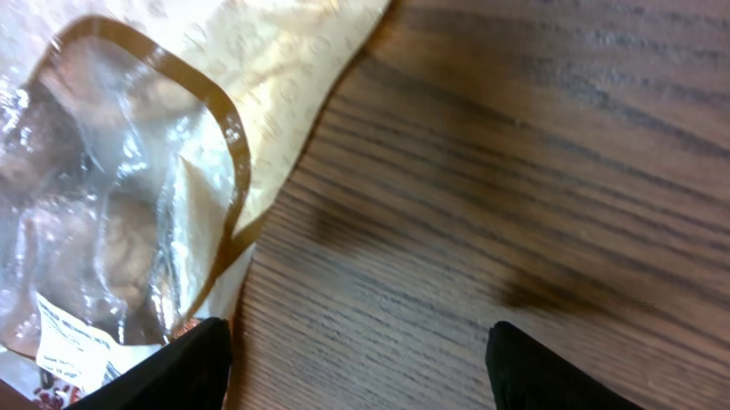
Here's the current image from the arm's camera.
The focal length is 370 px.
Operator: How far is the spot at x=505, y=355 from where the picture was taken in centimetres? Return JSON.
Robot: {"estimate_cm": 8.3}
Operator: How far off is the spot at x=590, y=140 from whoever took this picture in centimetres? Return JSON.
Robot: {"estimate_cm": 9.1}
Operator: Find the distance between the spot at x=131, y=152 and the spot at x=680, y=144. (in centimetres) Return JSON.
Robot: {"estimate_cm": 14.0}
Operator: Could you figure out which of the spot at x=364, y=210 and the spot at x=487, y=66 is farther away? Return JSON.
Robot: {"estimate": "spot at x=364, y=210"}
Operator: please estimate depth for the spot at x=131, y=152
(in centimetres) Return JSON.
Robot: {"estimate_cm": 10.4}
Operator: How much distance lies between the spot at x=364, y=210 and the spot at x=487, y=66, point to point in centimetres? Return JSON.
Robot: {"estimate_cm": 5.2}
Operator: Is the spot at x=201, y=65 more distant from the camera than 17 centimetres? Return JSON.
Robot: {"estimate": false}
